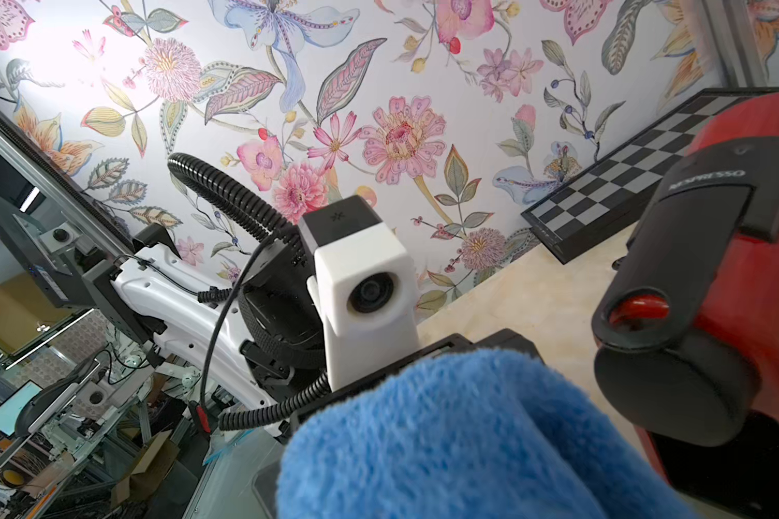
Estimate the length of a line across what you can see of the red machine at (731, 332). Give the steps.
Real span: about 25.6 cm
Opposite edges: (731, 108), (731, 509)
Apparent span = 509 - 108 = 401 px
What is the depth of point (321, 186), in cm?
67.3
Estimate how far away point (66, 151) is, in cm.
68.0
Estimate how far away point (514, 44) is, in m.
0.560
